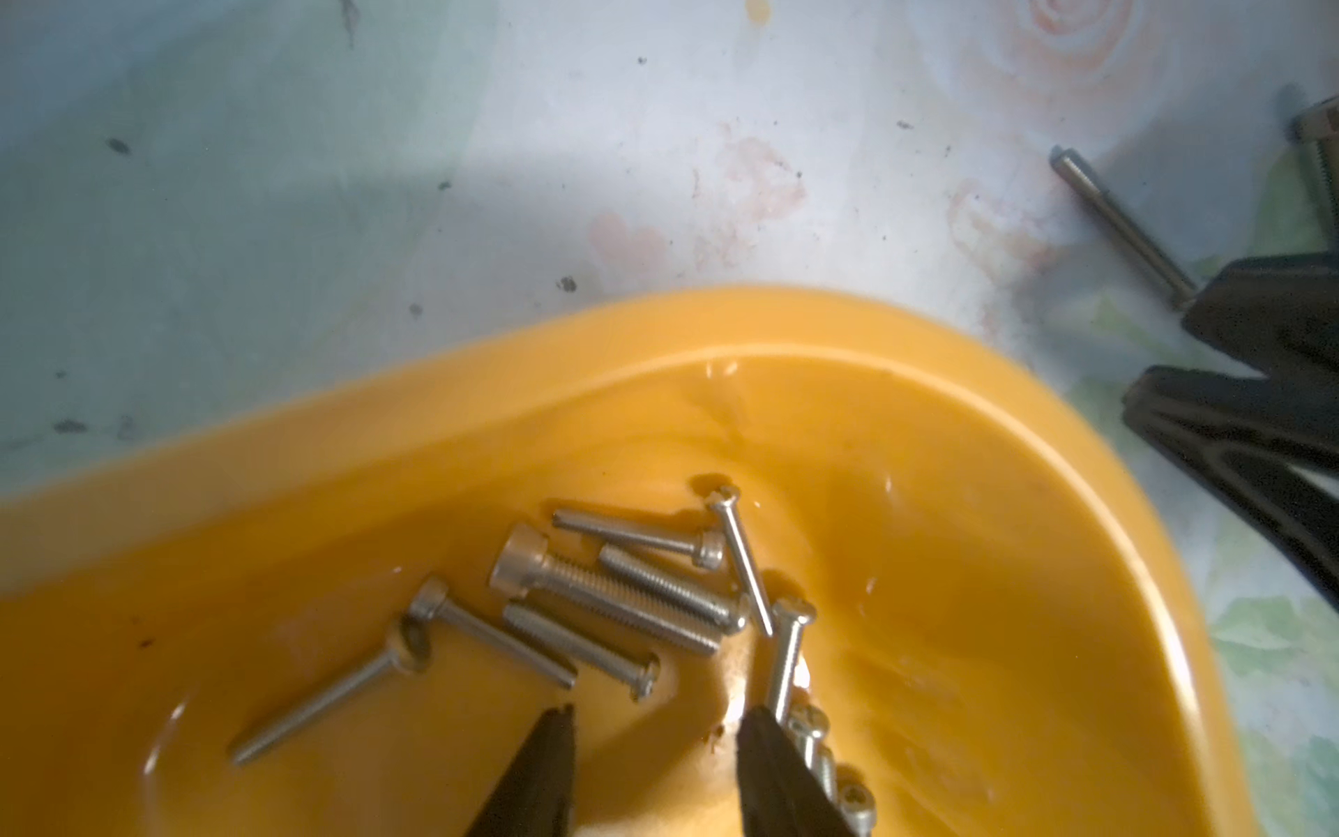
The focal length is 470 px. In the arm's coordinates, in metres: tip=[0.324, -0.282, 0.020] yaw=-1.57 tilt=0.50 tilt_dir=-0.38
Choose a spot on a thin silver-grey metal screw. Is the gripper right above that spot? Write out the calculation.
Thin silver-grey metal screw: pixel (634, 672)
Where the gripper would land: (652, 705)
Error right in the picture ≈ -0.004 m
Error up in the picture ≈ 0.008 m
Picture right, in the arm's axes = (cos(yaw), sin(yaw)) = (cos(-1.57), sin(-1.57)) = (0.001, -1.000)
Picture up, in the arm's axes = (-sin(yaw), cos(yaw)) = (1.000, 0.001)
Move = error right × picture right + error up × picture up = -0.004 × (0.001, -1.000) + 0.008 × (1.000, 0.001) = (0.008, 0.004) m
Goal = tip + move = (0.324, -0.282) + (0.008, 0.004) = (0.332, -0.278) m
Distance to move = √(0.008² + 0.004²) = 0.009 m
Lined up (within 0.02 m)? 0.009 < 0.02, so yes
